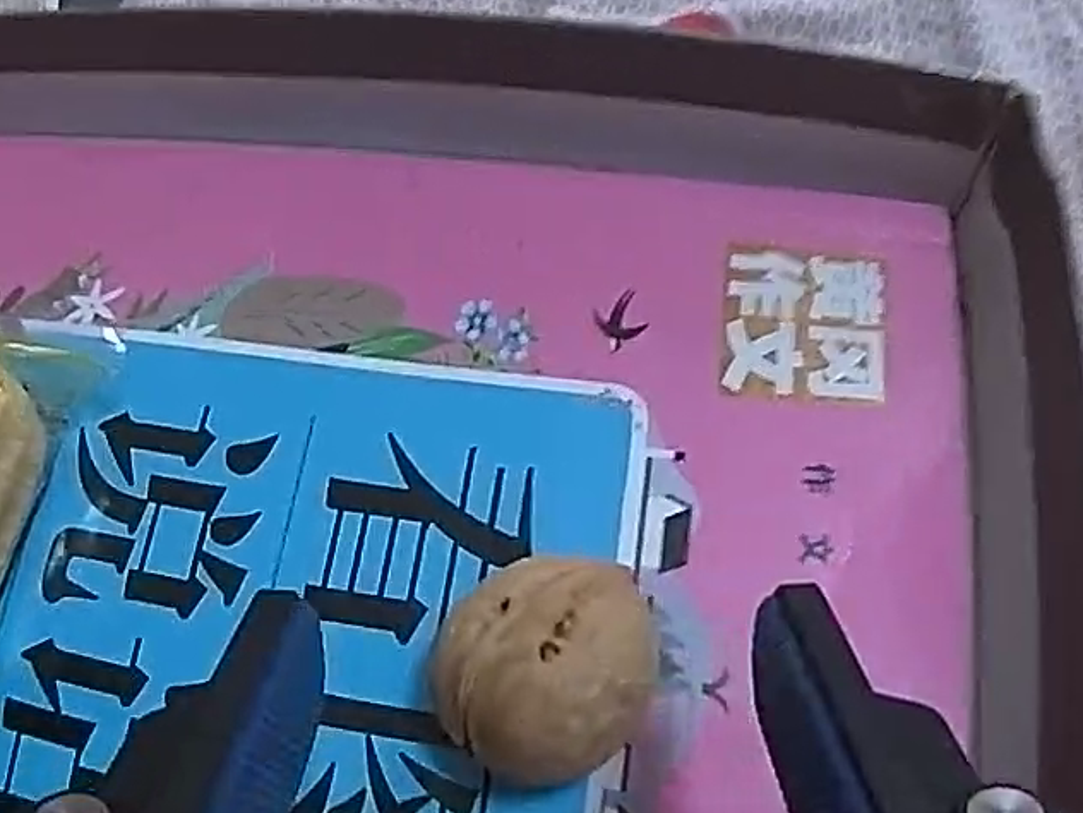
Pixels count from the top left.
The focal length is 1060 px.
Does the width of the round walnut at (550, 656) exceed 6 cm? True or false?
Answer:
False.
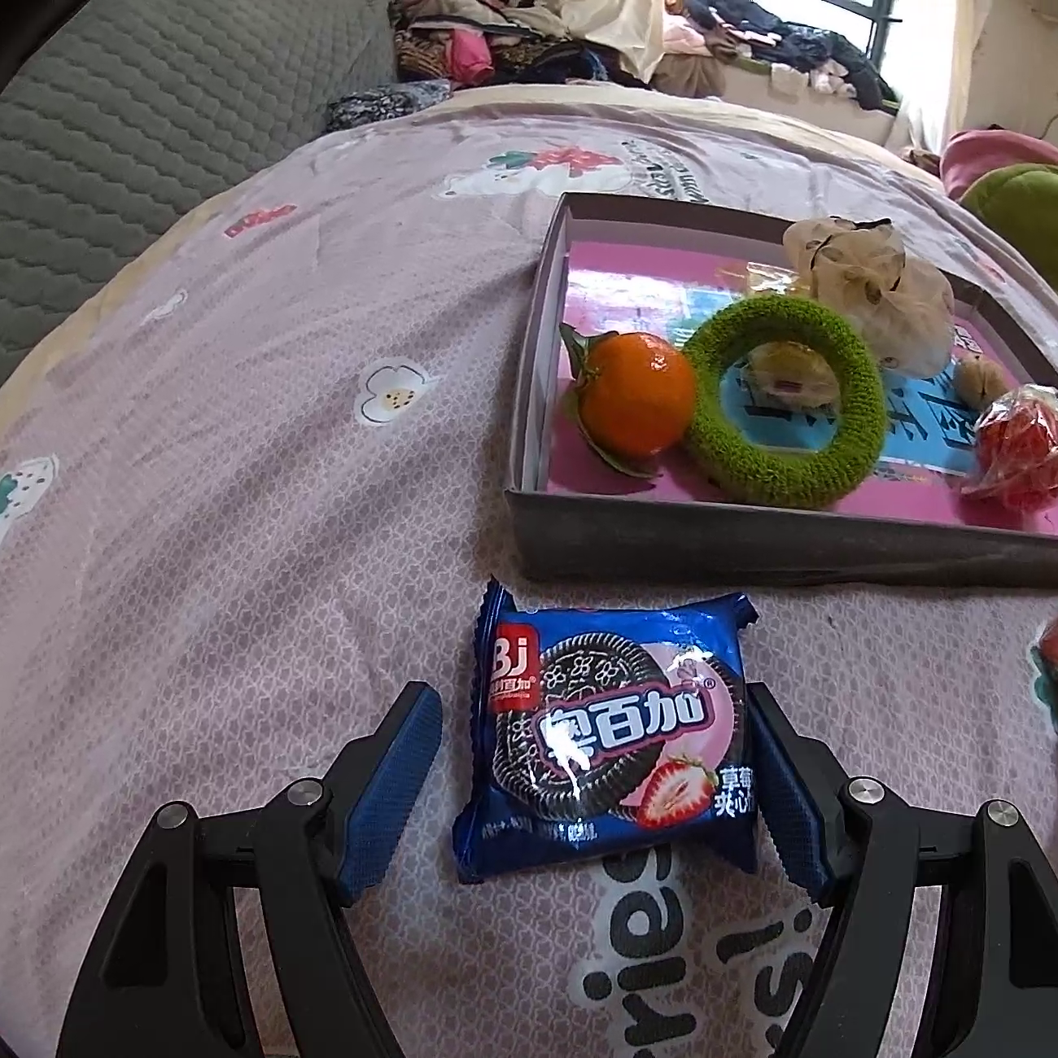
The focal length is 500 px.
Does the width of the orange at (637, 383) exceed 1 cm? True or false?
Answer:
True.
